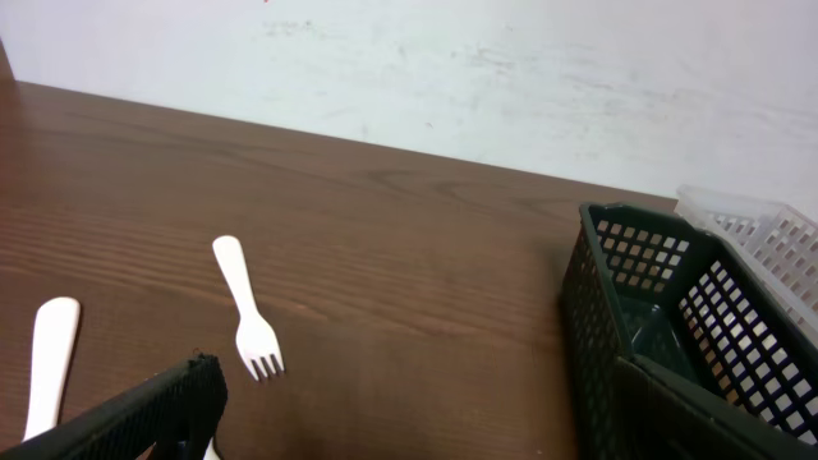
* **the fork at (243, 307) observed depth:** 30.8 cm
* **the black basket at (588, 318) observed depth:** 28.0 cm
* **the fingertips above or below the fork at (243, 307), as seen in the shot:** below
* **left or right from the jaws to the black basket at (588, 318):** right
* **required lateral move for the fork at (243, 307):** left
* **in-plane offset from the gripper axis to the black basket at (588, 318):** right: 12.0 cm, down: 10.5 cm
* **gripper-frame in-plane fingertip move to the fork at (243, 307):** left: 12.5 cm, down: 11.5 cm
